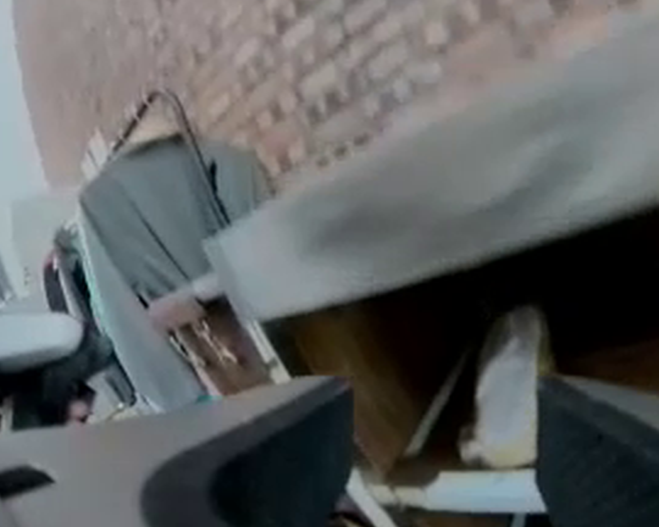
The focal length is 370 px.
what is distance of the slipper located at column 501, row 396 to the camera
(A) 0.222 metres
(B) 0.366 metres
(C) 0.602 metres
B
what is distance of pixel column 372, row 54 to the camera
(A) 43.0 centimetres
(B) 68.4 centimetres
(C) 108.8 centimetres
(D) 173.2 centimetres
B
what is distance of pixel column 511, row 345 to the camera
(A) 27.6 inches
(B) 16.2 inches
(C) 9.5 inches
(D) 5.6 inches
B
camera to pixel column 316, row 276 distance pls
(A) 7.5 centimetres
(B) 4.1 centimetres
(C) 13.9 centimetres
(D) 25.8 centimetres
D
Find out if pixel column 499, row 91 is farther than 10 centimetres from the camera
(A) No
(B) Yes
B
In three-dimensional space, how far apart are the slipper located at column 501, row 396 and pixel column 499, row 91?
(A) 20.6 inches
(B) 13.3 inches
B
